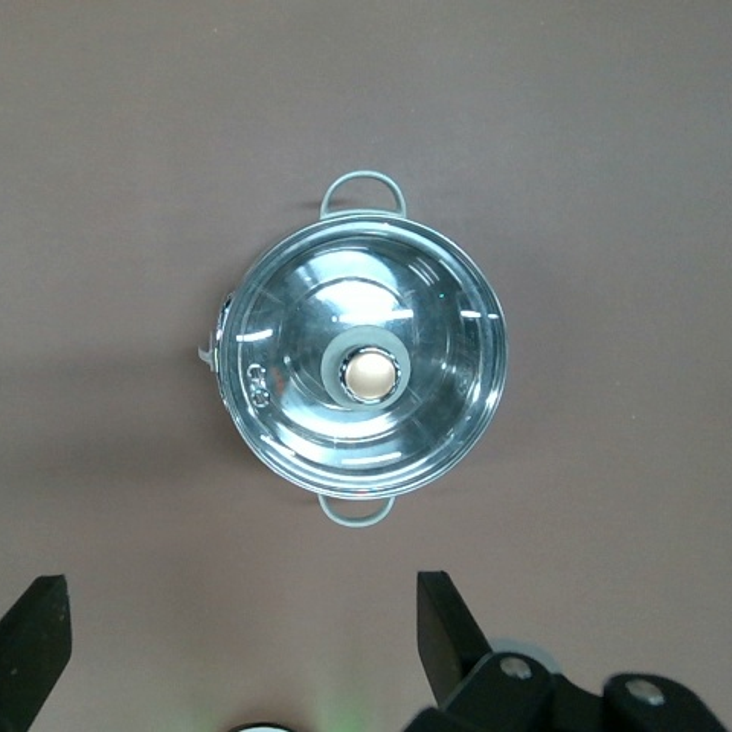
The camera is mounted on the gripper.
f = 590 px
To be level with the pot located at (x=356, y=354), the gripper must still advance 29 centimeters.
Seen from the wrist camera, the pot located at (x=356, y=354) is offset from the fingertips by 7 centimeters to the right.
